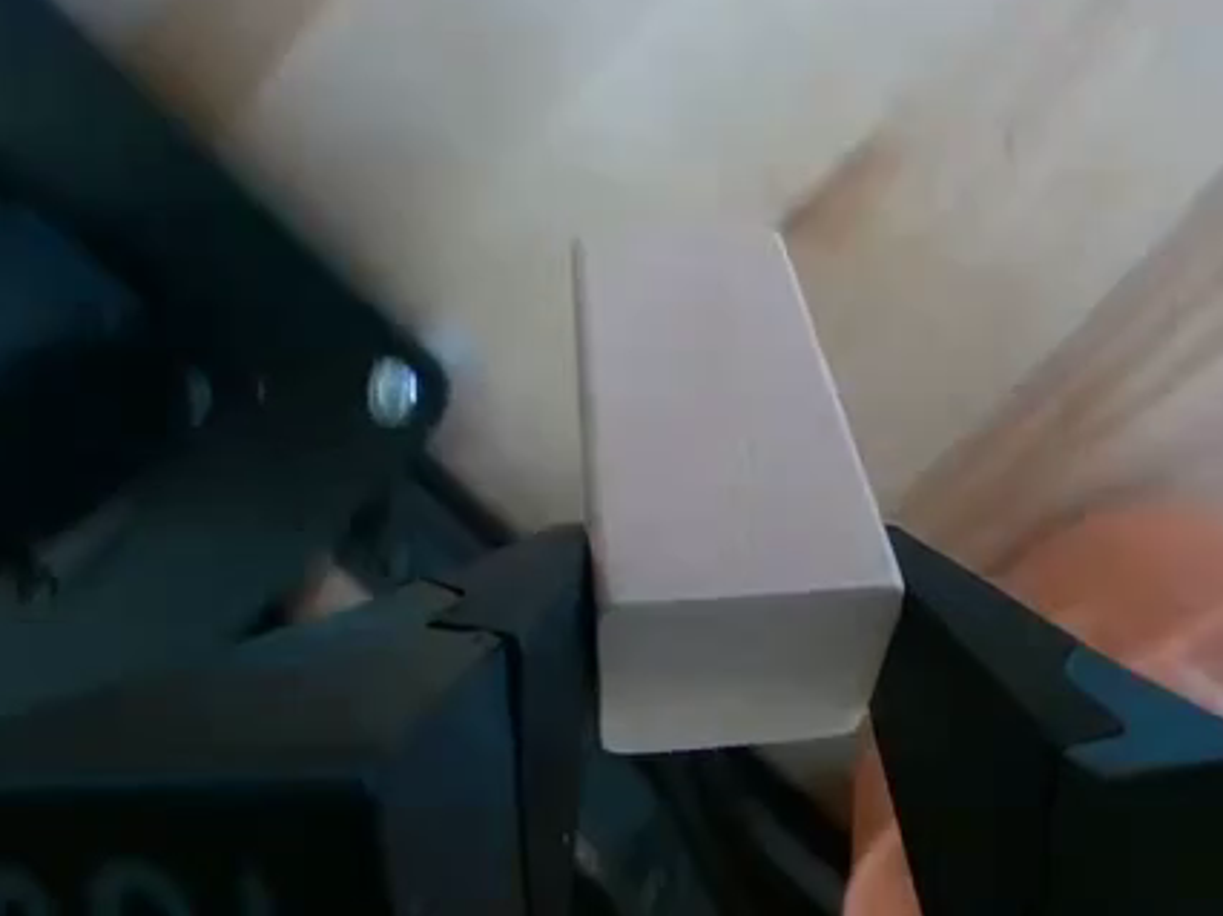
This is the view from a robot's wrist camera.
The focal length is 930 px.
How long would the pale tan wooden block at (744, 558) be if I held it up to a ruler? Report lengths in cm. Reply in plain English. Lengthwise, the pale tan wooden block at (744, 558) comes in at around 6.4 centimeters.
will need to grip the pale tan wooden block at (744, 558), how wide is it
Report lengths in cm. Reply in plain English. For the pale tan wooden block at (744, 558), the width is 2.8 centimeters.
